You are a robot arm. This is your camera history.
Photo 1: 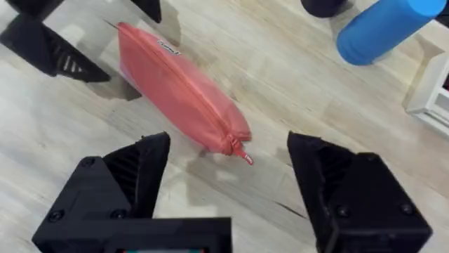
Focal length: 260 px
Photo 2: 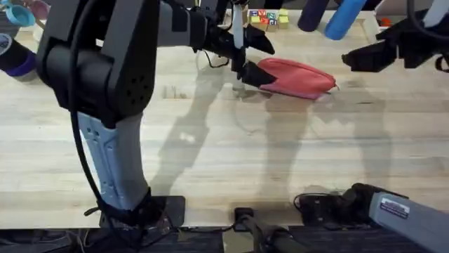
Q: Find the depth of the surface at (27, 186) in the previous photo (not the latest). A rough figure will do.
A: about 38 cm
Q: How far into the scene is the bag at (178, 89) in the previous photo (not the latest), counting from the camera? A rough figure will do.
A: about 32 cm
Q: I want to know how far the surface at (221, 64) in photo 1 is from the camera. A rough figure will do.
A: about 42 cm
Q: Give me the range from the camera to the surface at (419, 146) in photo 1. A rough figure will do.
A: about 43 cm
